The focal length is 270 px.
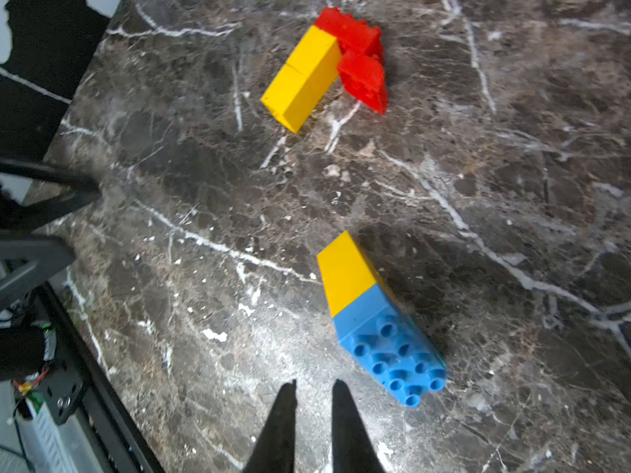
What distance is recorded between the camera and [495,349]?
7.32 inches

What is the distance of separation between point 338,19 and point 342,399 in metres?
0.276

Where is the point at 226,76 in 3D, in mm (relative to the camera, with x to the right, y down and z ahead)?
(-108, -180, 322)

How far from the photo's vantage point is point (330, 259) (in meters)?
0.199

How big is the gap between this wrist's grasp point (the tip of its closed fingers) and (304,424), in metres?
0.161

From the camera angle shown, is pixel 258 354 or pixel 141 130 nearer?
pixel 258 354

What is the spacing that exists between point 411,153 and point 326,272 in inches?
4.82

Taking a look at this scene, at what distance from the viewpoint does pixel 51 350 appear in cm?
33.3

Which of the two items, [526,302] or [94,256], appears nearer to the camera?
[526,302]

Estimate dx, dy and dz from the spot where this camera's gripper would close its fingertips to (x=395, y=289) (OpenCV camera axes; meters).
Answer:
(0.066, -0.013, 0.121)

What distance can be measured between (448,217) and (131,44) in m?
0.505

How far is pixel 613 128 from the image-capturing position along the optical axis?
7.24 inches

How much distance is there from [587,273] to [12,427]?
671 millimetres

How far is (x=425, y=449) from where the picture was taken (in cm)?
19.0

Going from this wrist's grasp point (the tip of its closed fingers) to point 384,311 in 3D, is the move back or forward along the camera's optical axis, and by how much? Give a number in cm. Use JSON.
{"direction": "forward", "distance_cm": 3.6}

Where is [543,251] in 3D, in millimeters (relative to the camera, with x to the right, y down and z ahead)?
(156, 10, 186)

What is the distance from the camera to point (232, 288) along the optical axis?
0.270m

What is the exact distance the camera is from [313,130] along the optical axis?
0.875 feet

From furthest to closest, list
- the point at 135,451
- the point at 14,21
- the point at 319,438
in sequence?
the point at 14,21 → the point at 135,451 → the point at 319,438

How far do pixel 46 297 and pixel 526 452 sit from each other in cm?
57.6

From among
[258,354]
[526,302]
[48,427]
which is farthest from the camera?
[48,427]

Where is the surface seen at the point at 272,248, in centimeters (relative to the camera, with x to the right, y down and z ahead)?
(-4.3, 1.2, 26.1)

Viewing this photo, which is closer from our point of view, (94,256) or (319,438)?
(319,438)

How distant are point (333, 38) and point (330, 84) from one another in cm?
3.7

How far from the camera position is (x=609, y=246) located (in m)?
0.175

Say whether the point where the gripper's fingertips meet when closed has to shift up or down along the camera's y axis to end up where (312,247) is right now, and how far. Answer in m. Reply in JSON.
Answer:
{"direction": "up", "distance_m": 0.043}

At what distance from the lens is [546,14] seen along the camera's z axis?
0.688 feet
